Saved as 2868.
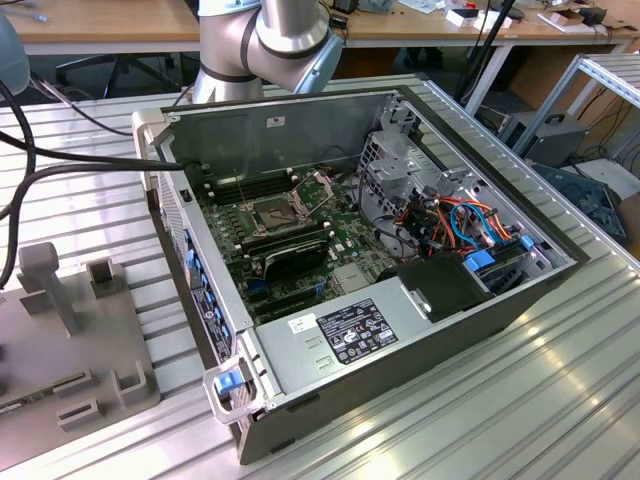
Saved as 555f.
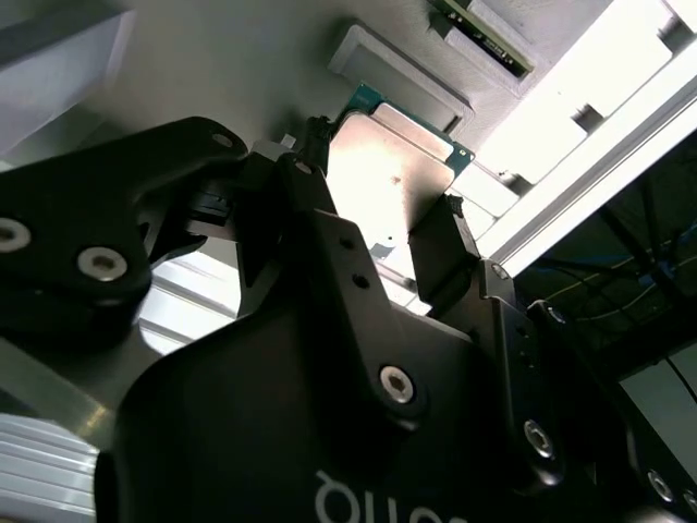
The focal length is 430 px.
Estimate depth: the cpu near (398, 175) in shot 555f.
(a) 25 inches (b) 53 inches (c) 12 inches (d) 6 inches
d
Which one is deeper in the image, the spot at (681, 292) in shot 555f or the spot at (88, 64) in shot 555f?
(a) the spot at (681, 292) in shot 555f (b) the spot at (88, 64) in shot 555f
a
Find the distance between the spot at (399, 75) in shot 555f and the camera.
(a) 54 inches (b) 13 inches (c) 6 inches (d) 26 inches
c
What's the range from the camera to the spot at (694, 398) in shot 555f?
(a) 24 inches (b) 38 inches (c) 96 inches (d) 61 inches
b
